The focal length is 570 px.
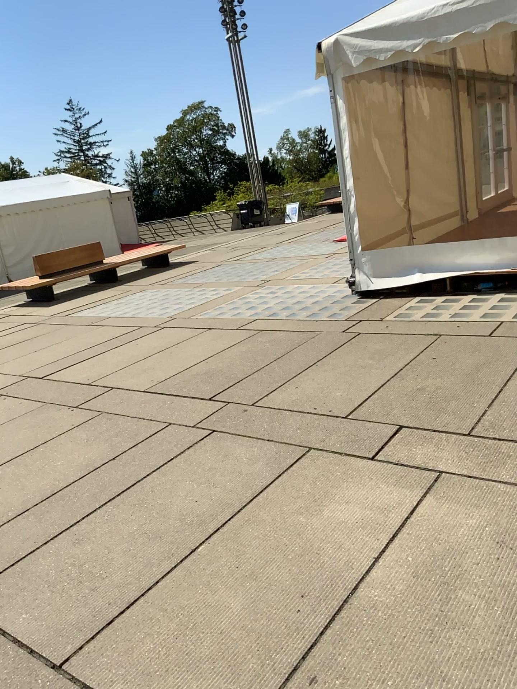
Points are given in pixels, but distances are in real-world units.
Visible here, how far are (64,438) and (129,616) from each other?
202 cm

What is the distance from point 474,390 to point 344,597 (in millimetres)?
2018

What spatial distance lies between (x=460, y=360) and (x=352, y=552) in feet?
7.49

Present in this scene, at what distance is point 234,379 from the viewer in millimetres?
4617

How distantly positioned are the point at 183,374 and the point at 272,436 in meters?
1.67

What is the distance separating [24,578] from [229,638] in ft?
3.46

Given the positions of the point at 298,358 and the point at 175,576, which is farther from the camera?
the point at 298,358

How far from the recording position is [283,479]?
2.99 meters

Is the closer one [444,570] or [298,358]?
[444,570]

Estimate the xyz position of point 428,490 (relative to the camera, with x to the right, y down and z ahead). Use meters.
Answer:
(0.80, 0.72, 2.68)

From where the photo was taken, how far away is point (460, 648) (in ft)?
5.87

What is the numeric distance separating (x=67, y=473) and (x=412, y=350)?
274 cm

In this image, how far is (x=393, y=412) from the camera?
140 inches

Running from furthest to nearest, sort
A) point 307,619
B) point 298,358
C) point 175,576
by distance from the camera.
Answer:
point 298,358
point 175,576
point 307,619

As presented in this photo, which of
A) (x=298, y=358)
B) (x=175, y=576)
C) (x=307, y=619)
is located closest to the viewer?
(x=307, y=619)

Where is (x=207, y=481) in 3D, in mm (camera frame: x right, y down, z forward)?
(-269, 780, 3084)

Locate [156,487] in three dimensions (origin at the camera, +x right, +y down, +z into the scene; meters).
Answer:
(-0.55, 0.82, 3.11)

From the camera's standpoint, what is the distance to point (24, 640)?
2141mm

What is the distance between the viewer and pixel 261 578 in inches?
88.9

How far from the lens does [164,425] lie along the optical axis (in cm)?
395

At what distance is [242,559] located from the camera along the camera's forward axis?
239cm

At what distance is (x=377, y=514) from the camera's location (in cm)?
256
